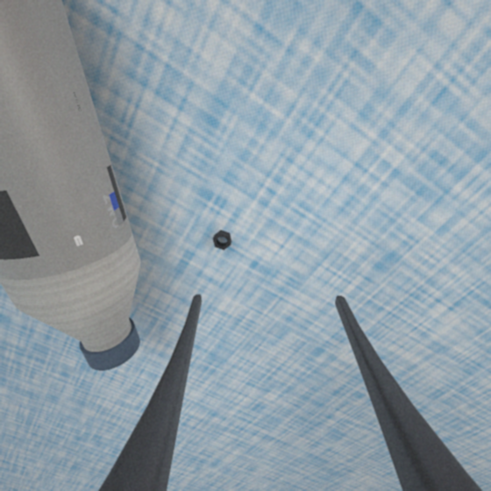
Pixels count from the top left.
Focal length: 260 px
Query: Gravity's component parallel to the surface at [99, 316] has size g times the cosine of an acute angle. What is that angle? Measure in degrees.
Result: 44
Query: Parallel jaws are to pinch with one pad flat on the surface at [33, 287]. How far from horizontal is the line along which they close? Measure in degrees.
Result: 85
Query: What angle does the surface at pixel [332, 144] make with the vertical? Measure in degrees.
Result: 90
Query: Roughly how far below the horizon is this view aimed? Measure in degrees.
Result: 62
